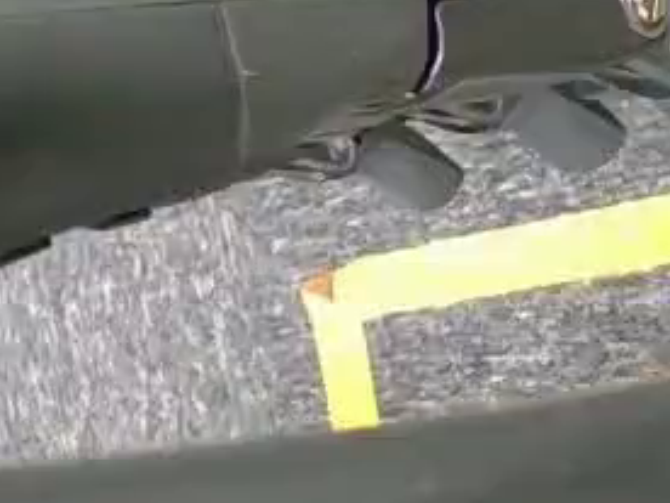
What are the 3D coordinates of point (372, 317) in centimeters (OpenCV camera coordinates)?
(3.0, 4.9, 78.2)

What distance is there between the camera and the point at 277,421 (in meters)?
0.839

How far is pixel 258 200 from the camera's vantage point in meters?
0.840

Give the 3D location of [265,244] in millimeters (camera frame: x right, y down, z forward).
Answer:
(-49, -4, 837)

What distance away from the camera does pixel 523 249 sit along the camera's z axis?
0.709m

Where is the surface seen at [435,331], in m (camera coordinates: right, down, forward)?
(0.073, 0.057, 0.751)

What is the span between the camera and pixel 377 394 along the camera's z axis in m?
0.783

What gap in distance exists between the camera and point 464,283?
2.418 ft

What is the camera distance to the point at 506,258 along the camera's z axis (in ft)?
2.355

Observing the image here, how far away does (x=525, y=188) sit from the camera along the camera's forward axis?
2.323 feet

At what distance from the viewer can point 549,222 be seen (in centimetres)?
69.7

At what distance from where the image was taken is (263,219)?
83.8 centimetres
